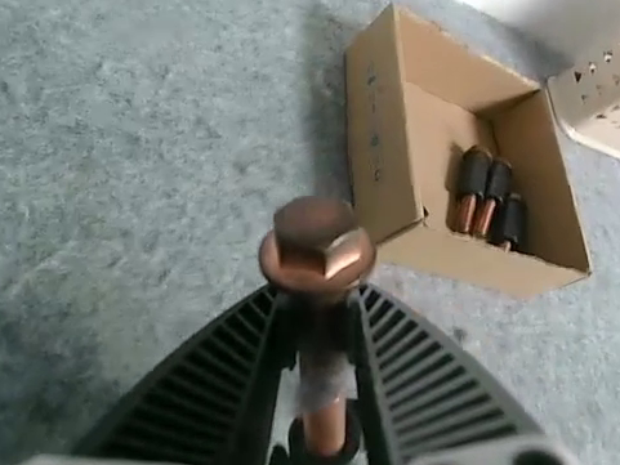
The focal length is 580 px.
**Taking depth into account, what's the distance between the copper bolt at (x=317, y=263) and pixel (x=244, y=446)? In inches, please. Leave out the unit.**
1.3

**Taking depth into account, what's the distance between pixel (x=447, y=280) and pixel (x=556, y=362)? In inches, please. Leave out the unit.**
4.0

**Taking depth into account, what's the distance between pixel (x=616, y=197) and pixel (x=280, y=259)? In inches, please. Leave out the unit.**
20.4

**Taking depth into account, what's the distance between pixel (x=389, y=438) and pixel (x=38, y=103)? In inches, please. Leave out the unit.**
8.9

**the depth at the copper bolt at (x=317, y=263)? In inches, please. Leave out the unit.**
4.2

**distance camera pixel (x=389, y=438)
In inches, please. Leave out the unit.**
3.3

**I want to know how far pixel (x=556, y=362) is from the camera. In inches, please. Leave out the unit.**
15.2

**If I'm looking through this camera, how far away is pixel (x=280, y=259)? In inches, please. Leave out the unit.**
4.4

